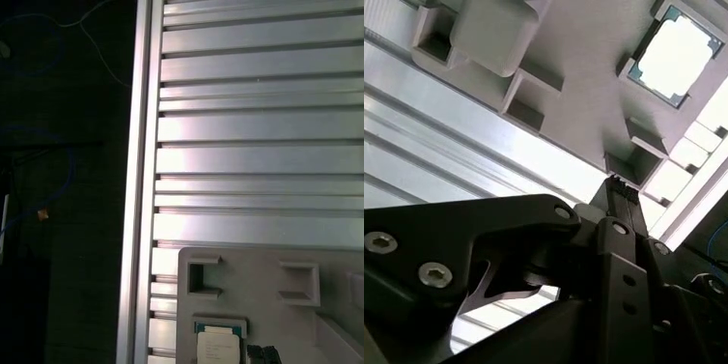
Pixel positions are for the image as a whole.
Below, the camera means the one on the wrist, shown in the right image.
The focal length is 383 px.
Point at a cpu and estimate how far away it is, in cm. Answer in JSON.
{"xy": [676, 57], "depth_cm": 27.2}
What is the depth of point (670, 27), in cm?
26.3
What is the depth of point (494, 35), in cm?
15.4
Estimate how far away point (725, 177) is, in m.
0.343
